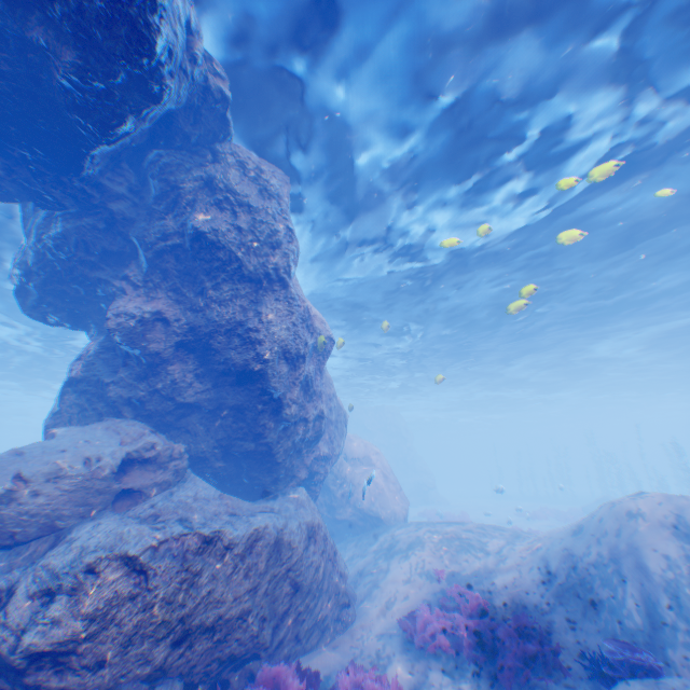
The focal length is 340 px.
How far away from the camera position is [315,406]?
1068 cm

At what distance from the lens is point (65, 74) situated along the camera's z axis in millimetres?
4848

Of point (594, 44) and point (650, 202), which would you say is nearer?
point (594, 44)

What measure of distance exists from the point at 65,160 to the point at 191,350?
4.59 m

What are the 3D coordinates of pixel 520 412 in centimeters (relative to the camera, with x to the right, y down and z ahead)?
(2985, 1148, 5878)

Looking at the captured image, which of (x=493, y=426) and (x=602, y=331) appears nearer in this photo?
(x=602, y=331)

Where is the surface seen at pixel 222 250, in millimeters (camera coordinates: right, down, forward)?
(-2979, -2296, 8398)

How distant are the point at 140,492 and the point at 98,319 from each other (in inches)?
192

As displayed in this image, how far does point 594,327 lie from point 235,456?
23942 mm

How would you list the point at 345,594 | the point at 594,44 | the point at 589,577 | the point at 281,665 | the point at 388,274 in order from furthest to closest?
the point at 388,274 > the point at 345,594 > the point at 589,577 > the point at 594,44 > the point at 281,665

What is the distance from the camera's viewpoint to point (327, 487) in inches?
671

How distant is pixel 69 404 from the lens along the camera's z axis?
8.91 meters

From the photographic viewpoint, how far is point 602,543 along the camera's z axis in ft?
27.9

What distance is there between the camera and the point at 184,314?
8.80 meters

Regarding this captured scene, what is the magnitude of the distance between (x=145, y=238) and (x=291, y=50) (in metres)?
5.41

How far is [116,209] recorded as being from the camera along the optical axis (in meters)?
7.96

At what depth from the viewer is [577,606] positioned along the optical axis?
7844 mm

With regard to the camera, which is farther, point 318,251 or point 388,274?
point 388,274

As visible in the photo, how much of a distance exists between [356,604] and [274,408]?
6712 millimetres

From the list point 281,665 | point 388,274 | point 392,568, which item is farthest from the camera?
point 388,274

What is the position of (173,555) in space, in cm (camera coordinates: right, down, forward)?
(-282, 346, 566)

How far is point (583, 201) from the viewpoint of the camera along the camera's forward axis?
11.9 meters

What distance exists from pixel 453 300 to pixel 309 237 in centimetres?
914
